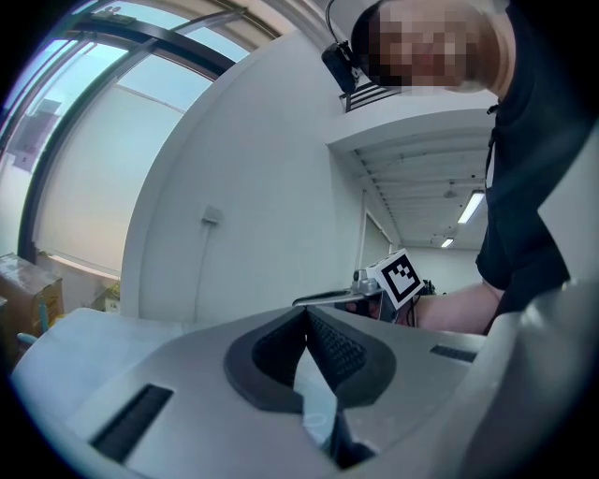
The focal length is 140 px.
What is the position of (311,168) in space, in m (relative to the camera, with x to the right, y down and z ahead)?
(0.108, -0.685, 1.303)

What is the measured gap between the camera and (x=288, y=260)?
3.578ft

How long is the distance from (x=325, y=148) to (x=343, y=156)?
1.475ft

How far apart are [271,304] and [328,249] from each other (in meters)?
0.828

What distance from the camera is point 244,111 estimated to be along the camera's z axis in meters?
0.771

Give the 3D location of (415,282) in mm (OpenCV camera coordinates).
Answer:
(169, 65, 170)

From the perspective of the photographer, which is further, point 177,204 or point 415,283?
point 177,204

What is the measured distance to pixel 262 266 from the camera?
36.23 inches

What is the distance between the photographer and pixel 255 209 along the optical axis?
885 mm

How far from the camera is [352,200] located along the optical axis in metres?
2.008

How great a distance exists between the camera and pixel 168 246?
53.1 centimetres

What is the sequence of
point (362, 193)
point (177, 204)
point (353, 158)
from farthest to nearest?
1. point (362, 193)
2. point (353, 158)
3. point (177, 204)

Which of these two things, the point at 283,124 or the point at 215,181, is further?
the point at 283,124

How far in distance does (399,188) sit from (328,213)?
81.11 inches

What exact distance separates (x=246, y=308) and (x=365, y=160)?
257.0cm

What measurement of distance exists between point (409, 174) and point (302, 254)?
237.3 cm

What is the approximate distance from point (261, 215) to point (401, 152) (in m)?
2.196

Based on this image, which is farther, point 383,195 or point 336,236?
point 383,195

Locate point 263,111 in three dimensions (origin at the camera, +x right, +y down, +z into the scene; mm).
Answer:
(-294, -1014, 885)

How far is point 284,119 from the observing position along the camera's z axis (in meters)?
1.049

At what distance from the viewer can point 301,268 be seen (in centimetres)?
119.8

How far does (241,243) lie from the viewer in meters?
0.812

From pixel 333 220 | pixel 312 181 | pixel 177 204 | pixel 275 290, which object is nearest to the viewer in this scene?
pixel 177 204
